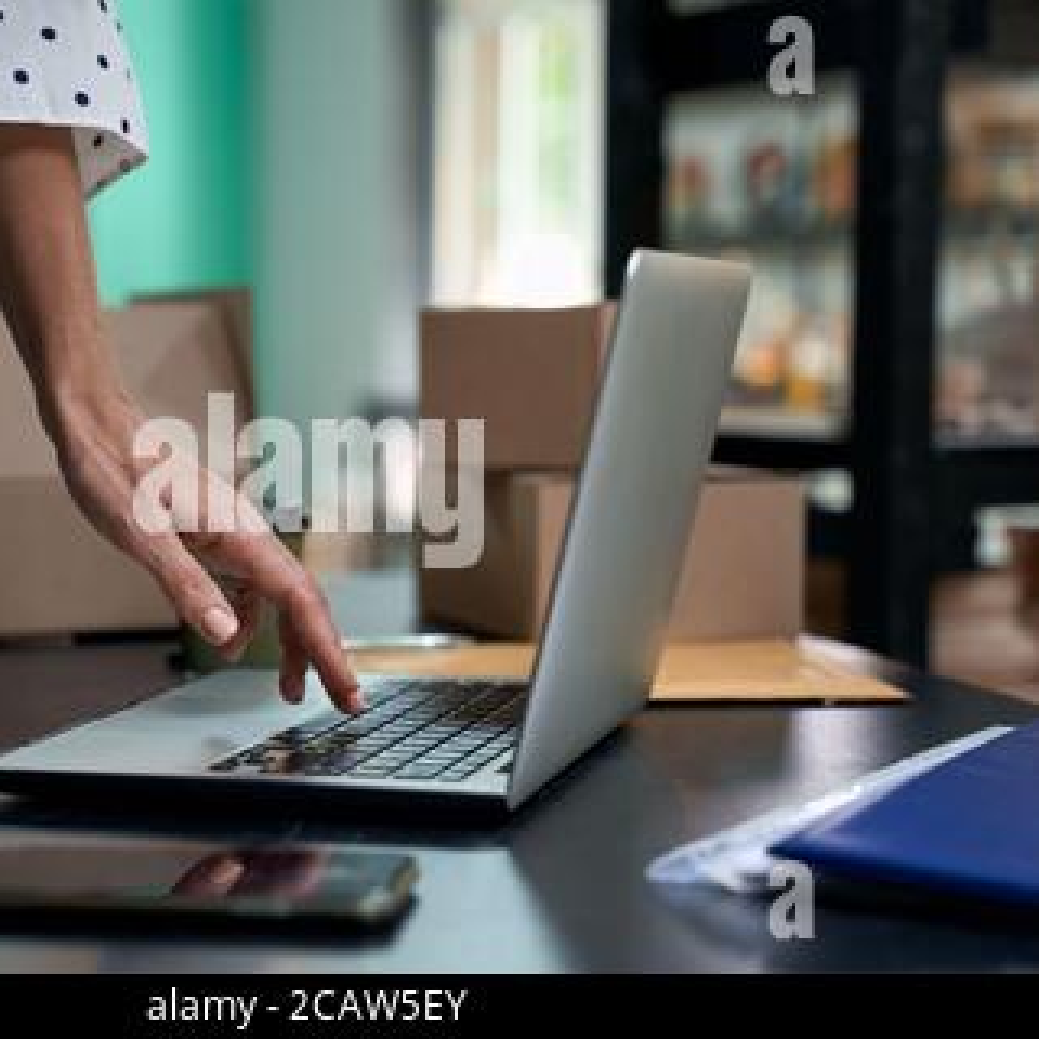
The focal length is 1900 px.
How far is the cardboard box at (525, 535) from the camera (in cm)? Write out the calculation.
Edges: (423, 569), (807, 567)
Physical size ≈ 27.8 cm
Apparent size = sqrt((807 - 423)^2 + (569 - 567)^2) = 384 px
Depth = focal length * physical size / apparent size = 1900 * 27.8 / 384 = 137.6 cm
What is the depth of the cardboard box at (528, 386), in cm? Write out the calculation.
Edges: (419, 382), (599, 382)
Physical size ≈ 13.6 cm
Apparent size = 599 - 419 = 180 px
Depth = focal length * physical size / apparent size = 1900 * 13.6 / 180 = 143.6 cm
